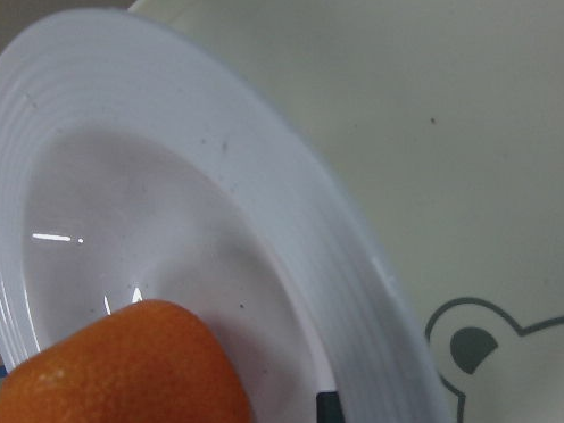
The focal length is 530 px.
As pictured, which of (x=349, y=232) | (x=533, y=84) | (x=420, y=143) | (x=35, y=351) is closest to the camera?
(x=349, y=232)

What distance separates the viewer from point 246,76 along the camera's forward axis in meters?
0.214

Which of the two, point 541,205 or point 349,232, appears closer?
point 349,232

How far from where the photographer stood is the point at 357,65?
0.182 metres

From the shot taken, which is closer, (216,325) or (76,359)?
(76,359)

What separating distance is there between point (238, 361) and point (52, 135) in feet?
0.314

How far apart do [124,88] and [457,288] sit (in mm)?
116

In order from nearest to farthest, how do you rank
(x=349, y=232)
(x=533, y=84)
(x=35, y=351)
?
1. (x=349, y=232)
2. (x=533, y=84)
3. (x=35, y=351)

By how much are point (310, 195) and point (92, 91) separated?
0.079 m

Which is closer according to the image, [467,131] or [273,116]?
[273,116]

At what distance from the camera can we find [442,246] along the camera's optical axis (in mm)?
168

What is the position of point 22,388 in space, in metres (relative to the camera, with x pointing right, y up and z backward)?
(-0.074, -0.050, -0.152)

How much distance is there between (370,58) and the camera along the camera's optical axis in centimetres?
17.8

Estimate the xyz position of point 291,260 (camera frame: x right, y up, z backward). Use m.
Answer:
(0.002, -0.011, -0.116)

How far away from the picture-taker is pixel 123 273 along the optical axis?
0.686ft

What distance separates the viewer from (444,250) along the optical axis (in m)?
0.169

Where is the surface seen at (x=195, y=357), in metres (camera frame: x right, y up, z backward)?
(-0.028, -0.048, -0.171)

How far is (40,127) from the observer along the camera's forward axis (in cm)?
17.6

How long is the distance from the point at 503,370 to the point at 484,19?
106 millimetres

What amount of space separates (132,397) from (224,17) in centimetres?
14.8

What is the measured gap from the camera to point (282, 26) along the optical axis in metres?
0.200

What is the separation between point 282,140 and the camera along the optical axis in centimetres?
11.1

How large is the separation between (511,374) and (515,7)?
4.30 inches
